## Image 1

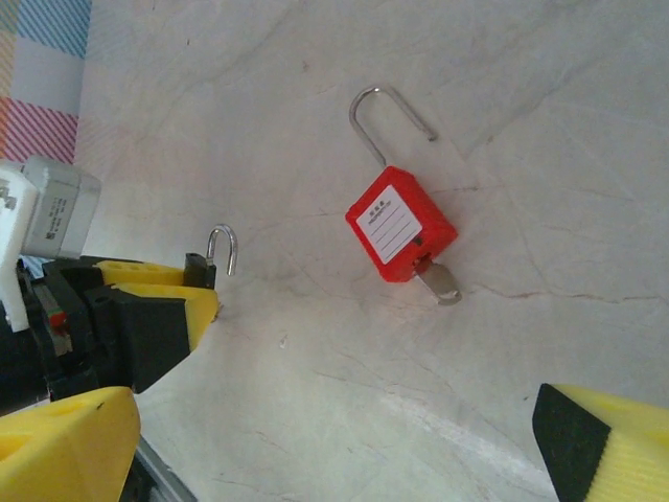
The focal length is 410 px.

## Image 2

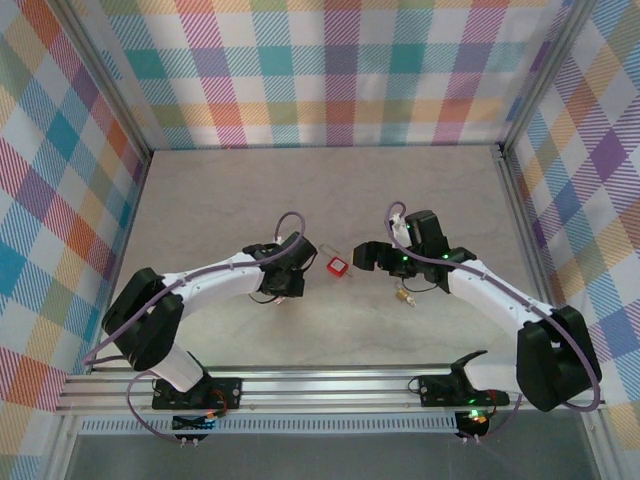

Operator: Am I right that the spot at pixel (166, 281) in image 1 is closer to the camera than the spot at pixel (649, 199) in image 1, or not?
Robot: No
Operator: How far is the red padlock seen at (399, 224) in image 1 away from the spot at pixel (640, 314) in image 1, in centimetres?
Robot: 10.0 cm
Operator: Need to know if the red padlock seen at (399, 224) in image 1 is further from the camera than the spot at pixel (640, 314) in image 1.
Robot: Yes
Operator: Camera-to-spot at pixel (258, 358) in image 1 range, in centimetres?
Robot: 29.6 cm
